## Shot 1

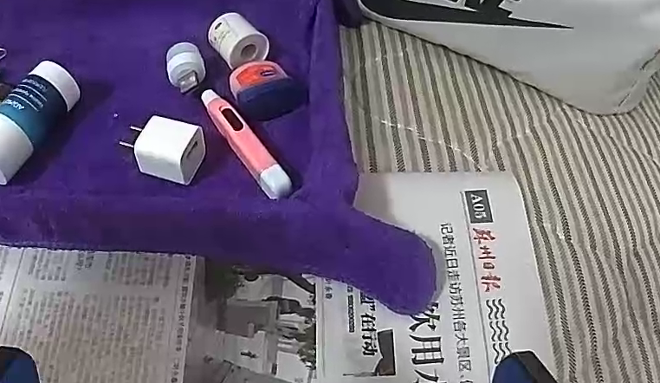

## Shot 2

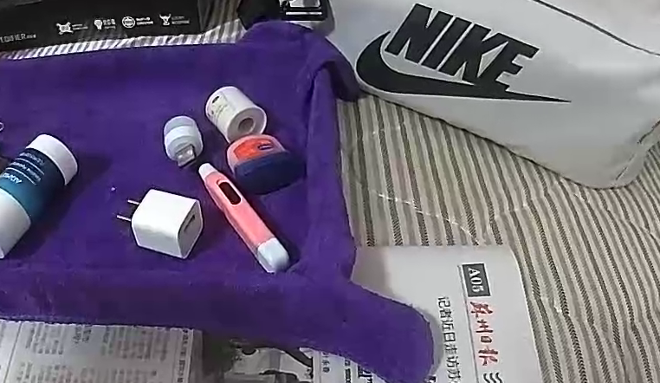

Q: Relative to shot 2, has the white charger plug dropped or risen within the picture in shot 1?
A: Risen.
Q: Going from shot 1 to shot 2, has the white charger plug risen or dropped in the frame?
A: Dropped.
